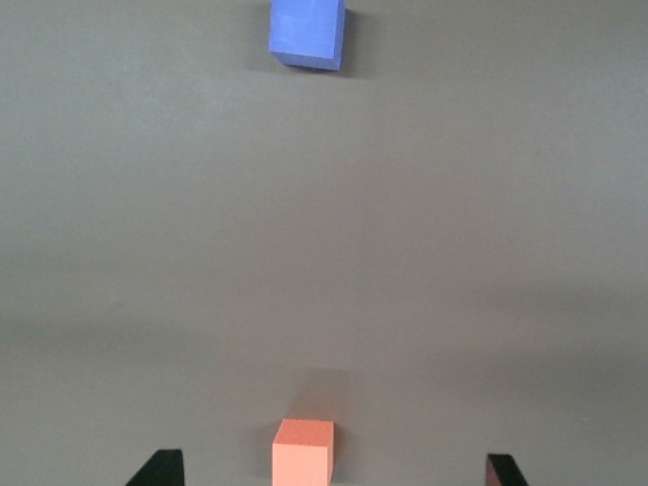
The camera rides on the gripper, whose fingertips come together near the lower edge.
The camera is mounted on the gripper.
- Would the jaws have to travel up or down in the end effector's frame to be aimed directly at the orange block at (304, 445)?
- Down.
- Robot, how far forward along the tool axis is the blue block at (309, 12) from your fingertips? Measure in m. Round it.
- 0.32 metres.
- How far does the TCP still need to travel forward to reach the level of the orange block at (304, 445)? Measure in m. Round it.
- 0.37 metres.
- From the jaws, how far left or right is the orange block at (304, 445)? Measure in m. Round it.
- 0.06 metres to the left.
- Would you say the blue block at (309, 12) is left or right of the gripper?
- Left.
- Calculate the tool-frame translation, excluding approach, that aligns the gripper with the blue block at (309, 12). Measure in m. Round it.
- 0.04 metres to the left and 0.26 metres up.
